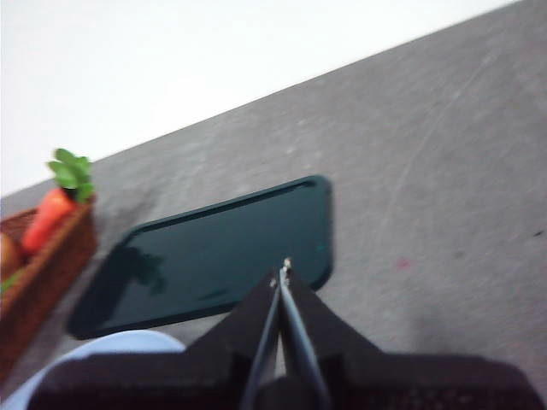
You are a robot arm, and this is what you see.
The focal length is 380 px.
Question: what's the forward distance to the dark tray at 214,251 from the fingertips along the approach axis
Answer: 0.234 m.

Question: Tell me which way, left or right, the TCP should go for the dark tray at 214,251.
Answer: Left.

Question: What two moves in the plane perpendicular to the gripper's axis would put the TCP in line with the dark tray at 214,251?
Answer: 0.065 m to the left and 0.110 m down.

